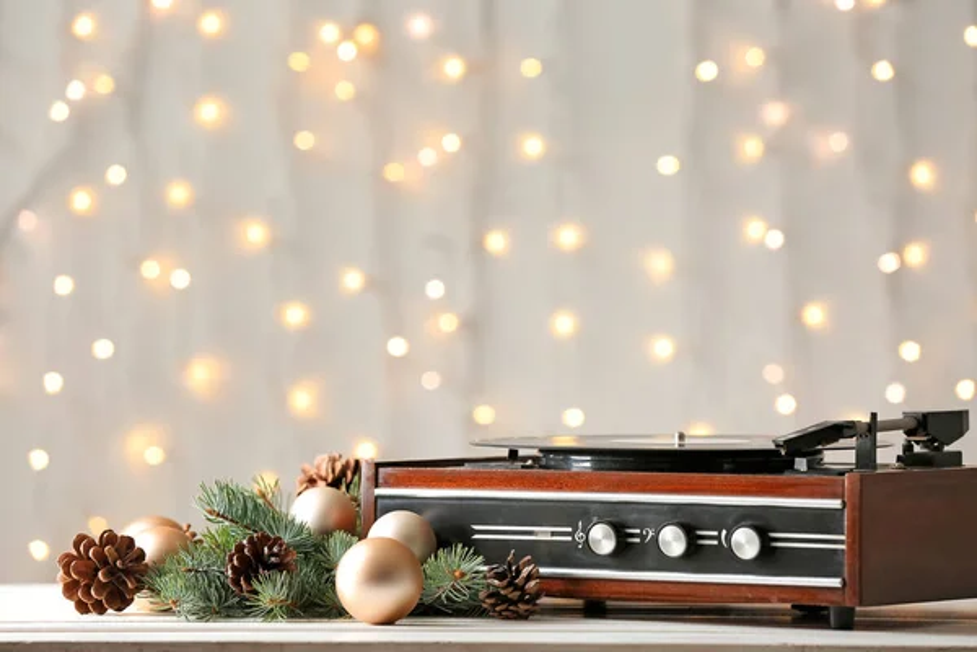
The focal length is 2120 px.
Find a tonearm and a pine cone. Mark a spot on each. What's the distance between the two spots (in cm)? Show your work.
Tonearm: at (867, 437), depth ≈ 146.6 cm
Pine cone: at (101, 572), depth ≈ 152.1 cm
Gap across the image ≈ 54.9 cm
Depth gap = 152.1 - 146.6 = 5.5 cm
Distance = √(gap across the image² + depth gap²) = √(54.9² + 5.5²) = 55.2 cm
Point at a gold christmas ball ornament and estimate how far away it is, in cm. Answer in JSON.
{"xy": [378, 581], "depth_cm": 145.6}
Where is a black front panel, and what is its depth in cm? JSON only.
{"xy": [640, 535], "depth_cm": 147.7}
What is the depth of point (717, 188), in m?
1.868
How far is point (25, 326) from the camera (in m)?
1.919
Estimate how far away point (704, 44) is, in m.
1.876
